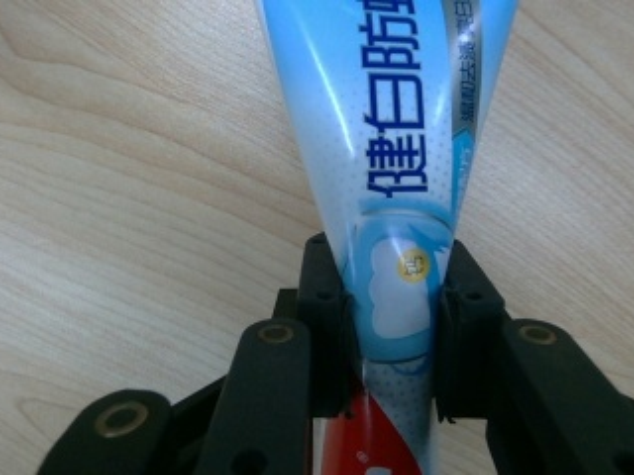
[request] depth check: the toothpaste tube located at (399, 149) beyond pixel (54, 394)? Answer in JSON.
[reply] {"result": false}
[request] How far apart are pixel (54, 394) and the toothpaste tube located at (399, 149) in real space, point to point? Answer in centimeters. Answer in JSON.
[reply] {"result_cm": 16.6}
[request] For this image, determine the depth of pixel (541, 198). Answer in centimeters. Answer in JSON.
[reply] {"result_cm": 14.6}
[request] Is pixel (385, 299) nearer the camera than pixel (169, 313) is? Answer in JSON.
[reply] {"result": true}
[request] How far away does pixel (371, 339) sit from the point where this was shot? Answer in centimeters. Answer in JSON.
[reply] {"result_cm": 8.0}
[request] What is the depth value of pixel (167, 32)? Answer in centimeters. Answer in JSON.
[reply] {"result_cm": 14.7}
